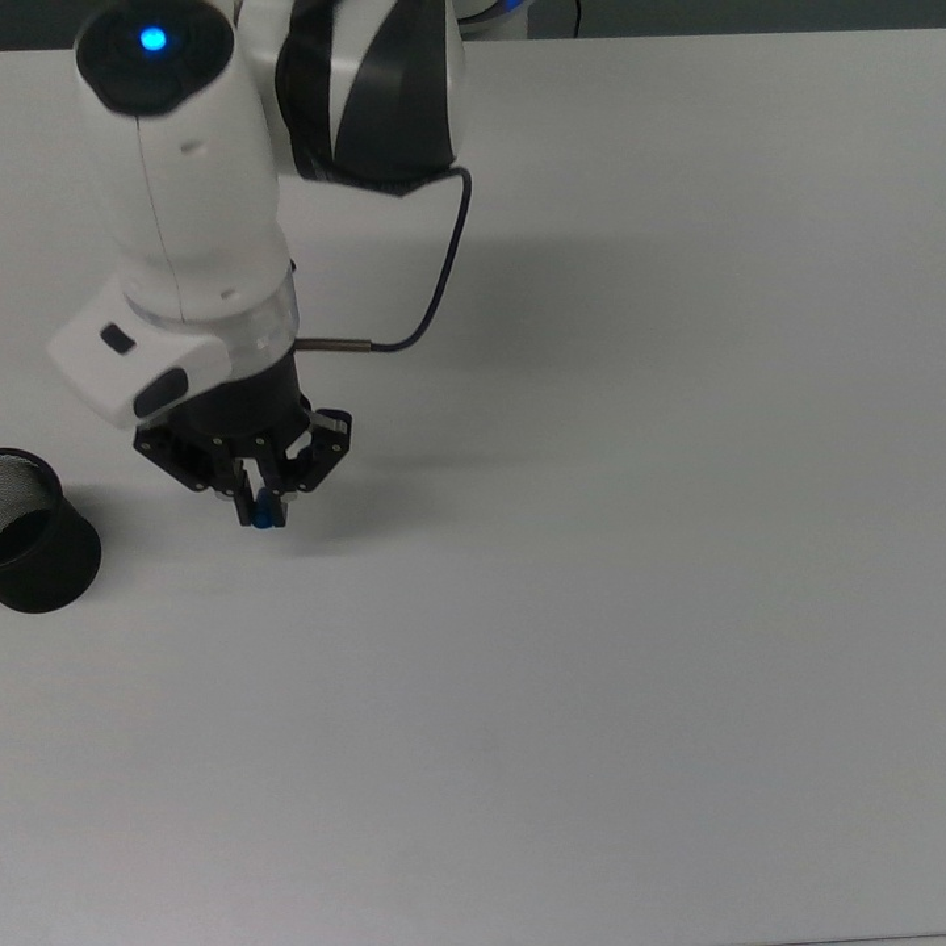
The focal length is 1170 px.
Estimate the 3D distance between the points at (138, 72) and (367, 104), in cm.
11.9
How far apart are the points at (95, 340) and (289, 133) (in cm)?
14.7
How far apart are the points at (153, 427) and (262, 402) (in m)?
0.097
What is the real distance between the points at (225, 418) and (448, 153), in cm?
19.5
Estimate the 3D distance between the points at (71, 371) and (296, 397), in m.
0.135
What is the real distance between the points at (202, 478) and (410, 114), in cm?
28.7
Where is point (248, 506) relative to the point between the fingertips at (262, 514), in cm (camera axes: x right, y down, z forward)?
-0.6, -0.6, -1.0
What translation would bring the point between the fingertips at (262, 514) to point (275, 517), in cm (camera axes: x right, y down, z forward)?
1.3, 0.1, -1.6
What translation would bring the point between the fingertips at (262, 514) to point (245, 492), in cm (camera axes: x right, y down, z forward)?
-0.5, -1.6, -2.5
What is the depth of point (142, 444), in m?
0.717
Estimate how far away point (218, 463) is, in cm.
72.8
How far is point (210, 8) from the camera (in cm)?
53.1
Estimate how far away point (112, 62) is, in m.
0.510
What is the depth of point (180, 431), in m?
0.712
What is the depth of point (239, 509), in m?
0.778
